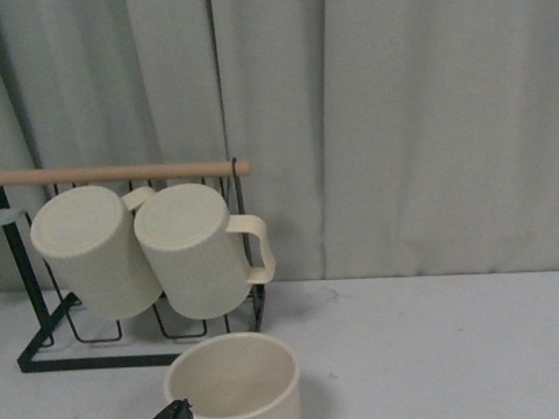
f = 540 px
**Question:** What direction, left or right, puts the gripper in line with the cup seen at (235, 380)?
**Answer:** Left

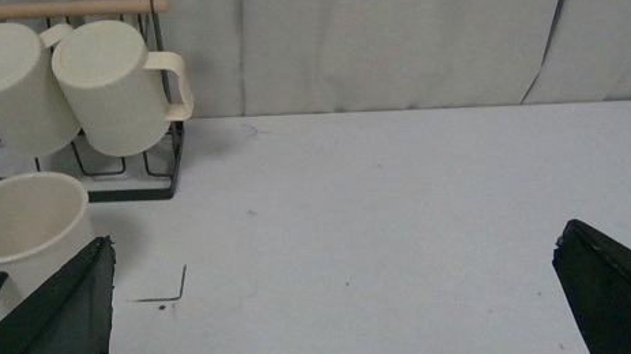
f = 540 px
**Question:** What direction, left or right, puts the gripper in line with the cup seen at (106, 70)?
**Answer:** Left

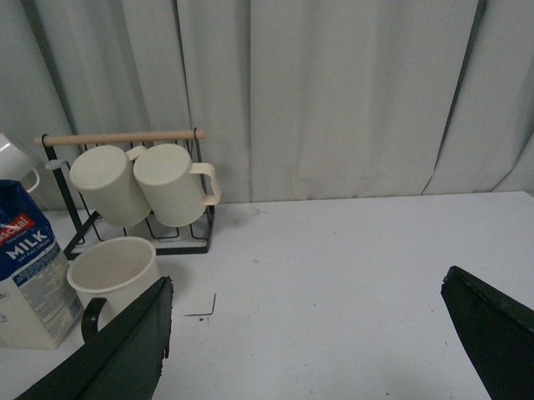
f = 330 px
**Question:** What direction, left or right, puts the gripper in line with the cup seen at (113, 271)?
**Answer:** Left

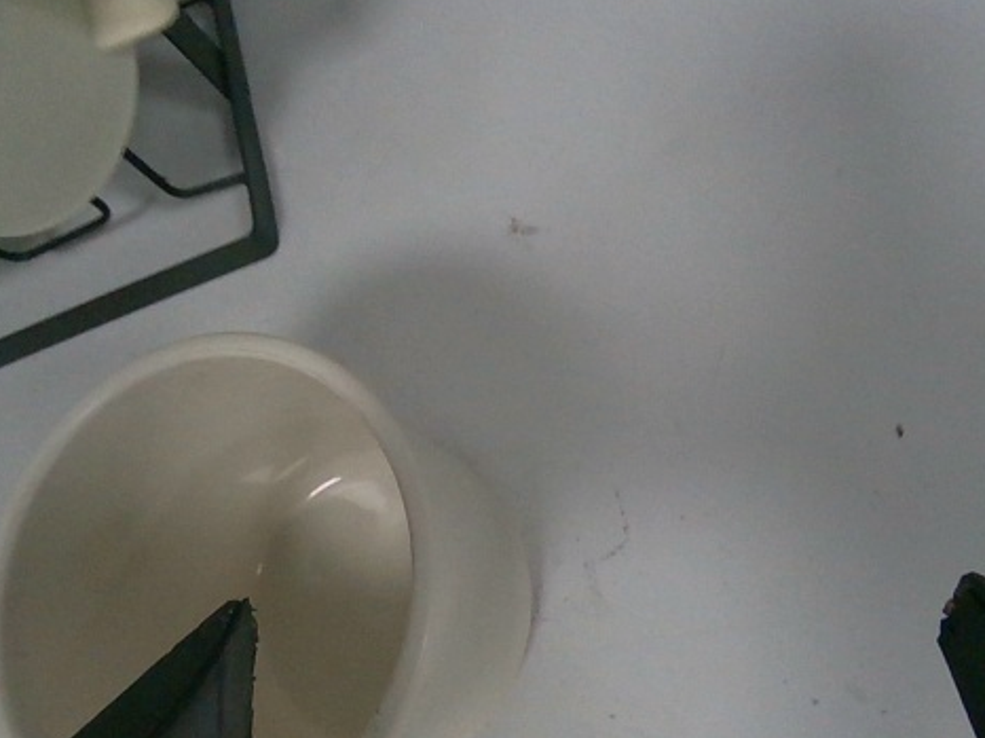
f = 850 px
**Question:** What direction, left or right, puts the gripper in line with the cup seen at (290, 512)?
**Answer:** Left

